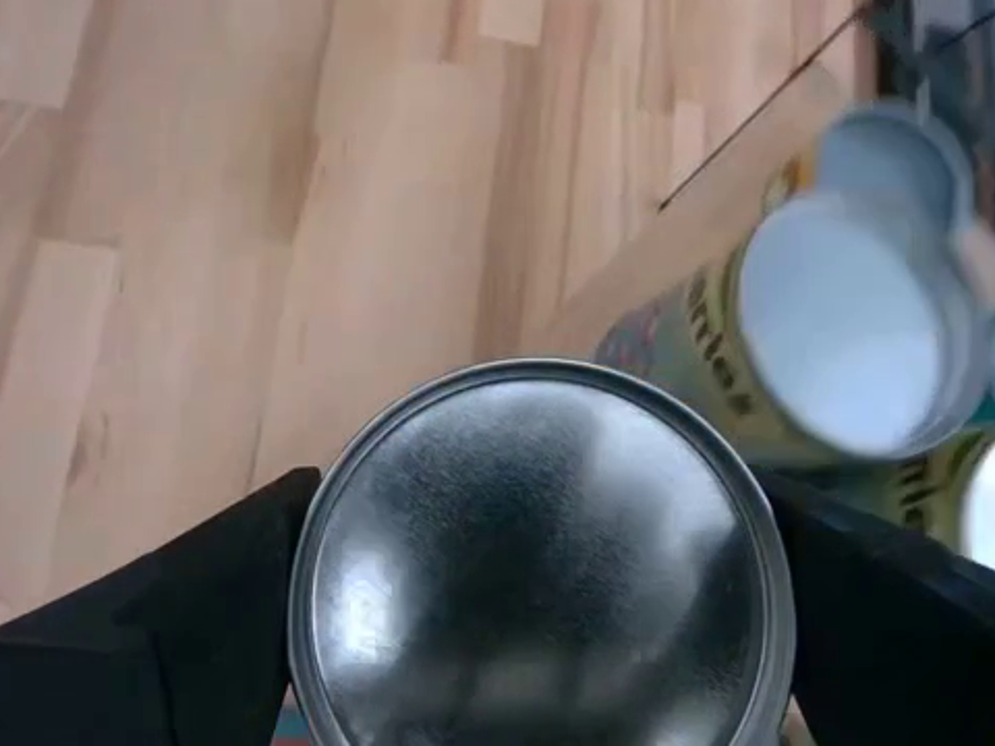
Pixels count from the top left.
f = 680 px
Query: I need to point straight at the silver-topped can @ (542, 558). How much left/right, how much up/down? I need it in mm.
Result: 0 mm to the right, 7 mm down
